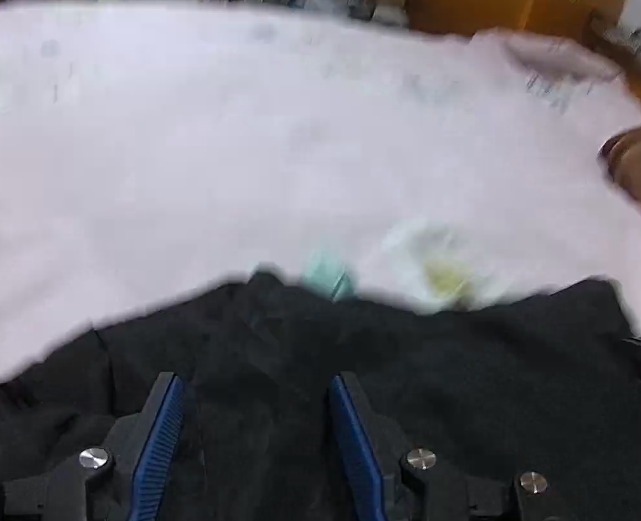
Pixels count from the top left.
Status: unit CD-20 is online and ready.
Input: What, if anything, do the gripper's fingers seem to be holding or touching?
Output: The fingers are open and over the black fabric, with nothing clearly gripped between them.
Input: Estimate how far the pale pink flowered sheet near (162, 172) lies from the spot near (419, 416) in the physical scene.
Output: 235 mm.
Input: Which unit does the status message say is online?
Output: CD-20
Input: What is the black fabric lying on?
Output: A pale pink sheet
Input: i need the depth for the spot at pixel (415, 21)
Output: 1563 mm.
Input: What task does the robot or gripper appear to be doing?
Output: It seems to be handling or folding laundry on a bed-like surface.
